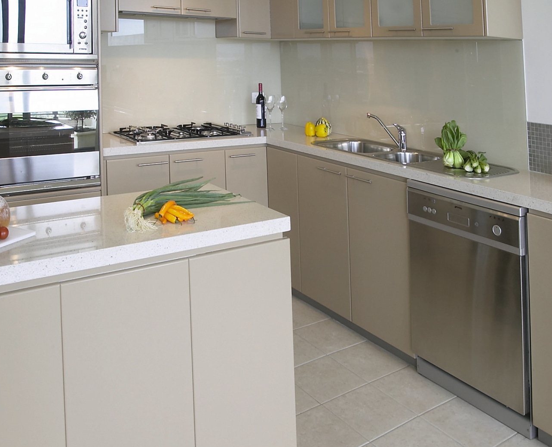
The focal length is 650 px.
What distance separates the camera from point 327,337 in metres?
3.68

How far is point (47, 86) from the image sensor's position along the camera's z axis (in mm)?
3538

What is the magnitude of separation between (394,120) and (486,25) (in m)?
1.09

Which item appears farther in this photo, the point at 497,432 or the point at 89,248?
the point at 497,432

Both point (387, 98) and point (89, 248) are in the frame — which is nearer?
point (89, 248)

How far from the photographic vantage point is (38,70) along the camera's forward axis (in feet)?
11.5

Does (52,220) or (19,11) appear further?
(19,11)

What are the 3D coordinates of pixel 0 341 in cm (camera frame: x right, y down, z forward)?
(-66, 29, 155)

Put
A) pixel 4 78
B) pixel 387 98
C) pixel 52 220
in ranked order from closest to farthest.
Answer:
pixel 52 220 → pixel 4 78 → pixel 387 98

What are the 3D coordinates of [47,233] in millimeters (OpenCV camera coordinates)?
(-655, 31, 1868)

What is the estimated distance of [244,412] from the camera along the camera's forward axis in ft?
6.48

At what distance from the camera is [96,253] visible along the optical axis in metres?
1.66

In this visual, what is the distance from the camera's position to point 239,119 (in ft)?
16.1

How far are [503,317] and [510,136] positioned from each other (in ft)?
3.33

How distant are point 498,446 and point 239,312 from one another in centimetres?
133

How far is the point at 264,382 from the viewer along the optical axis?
2013 mm

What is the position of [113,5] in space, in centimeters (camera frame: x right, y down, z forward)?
(-96, -128, 396)

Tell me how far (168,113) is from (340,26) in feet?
4.47

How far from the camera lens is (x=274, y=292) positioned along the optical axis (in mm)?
2009

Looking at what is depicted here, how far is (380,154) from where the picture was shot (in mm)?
3896

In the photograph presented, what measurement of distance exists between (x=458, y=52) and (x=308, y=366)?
1.83 m

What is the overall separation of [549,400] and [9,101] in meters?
2.94

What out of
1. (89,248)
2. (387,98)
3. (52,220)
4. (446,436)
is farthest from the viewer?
(387,98)
